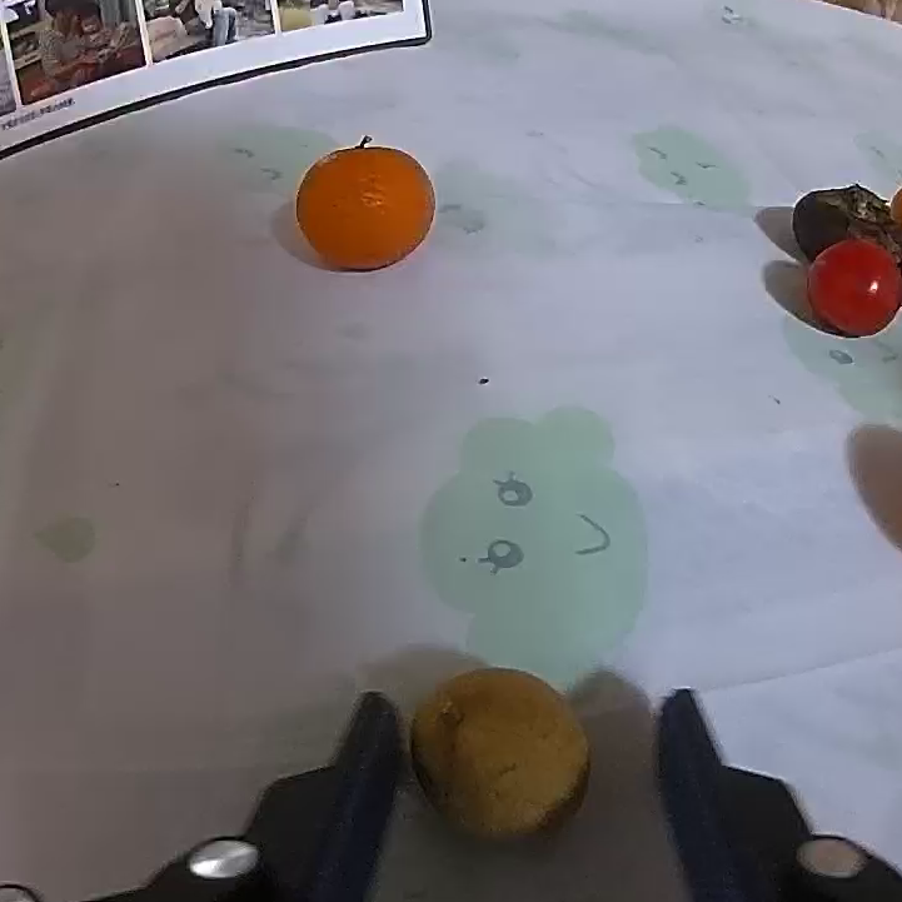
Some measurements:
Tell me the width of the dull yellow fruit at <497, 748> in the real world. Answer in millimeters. 25
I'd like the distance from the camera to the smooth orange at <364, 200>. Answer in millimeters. 190
